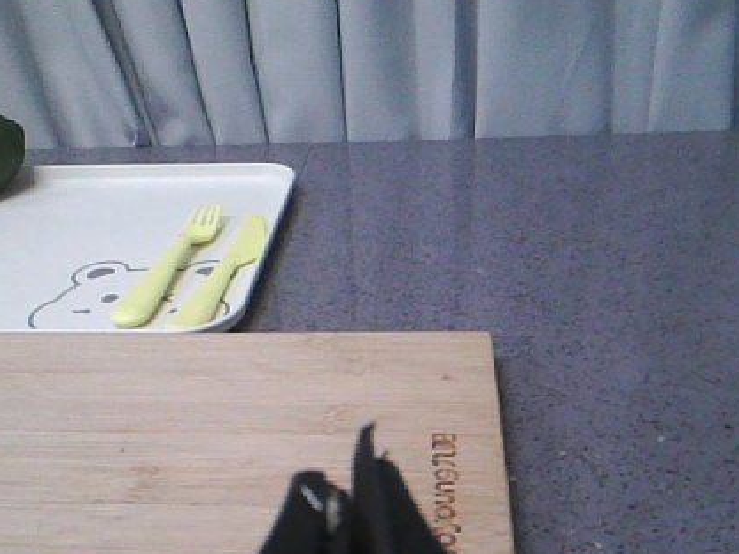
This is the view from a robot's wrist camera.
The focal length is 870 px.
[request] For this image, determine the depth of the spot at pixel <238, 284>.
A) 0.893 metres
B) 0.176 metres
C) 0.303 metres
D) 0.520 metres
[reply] D
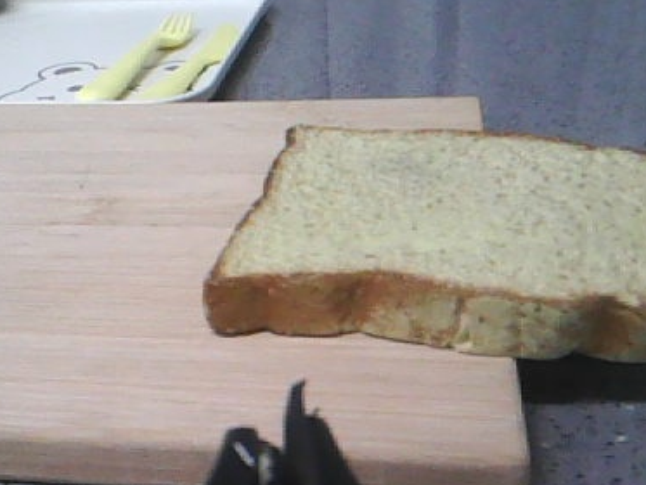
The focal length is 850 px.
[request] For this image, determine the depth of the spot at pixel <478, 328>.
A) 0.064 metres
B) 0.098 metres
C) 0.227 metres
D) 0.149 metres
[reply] C
